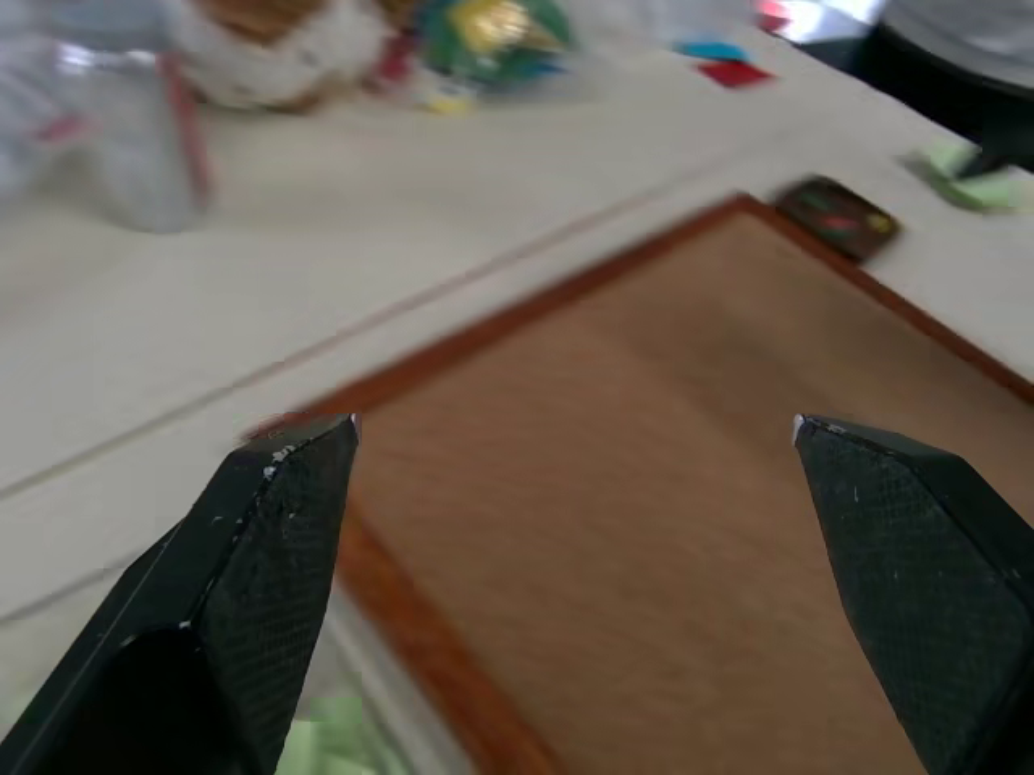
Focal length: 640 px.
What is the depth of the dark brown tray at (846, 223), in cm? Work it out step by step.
Physical size ≈ 8.1 cm
Opposite edges: (789, 187), (884, 247)
Size in pixels = √((884 − 789)² + (247 − 187)²) = 112 px
Depth = focal length × physical size ÷ size in pixels = 640 × 8.1 ÷ 112 = 46.3 cm
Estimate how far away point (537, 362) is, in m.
0.33
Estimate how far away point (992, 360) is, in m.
0.39
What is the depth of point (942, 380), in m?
0.38
